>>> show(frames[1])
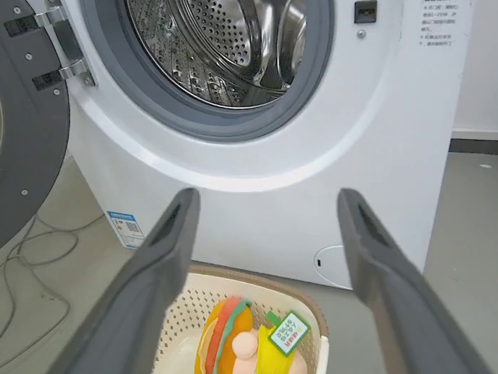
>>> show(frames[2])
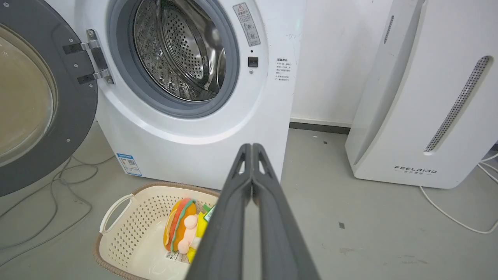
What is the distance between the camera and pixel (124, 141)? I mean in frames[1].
It's about 57.4 cm away.
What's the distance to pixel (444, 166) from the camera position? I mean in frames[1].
It's roughly 39.7 cm from the lens.
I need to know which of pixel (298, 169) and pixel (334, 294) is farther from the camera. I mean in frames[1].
Looks like pixel (334, 294).
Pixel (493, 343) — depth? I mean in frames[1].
Depth: 51.9 cm.
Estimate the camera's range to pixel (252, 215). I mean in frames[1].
Its depth is about 56.4 cm.
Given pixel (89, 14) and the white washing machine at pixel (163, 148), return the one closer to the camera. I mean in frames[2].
Pixel (89, 14) is closer to the camera.
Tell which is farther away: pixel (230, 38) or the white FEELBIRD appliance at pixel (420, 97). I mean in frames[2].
The farther one is the white FEELBIRD appliance at pixel (420, 97).
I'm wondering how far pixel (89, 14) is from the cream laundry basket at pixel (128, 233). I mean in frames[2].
I get 56.3 cm.
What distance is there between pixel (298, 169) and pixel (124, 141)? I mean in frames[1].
My estimate is 29.1 cm.
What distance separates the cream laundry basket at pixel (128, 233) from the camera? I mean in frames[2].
Somewhere near 51.4 cm.
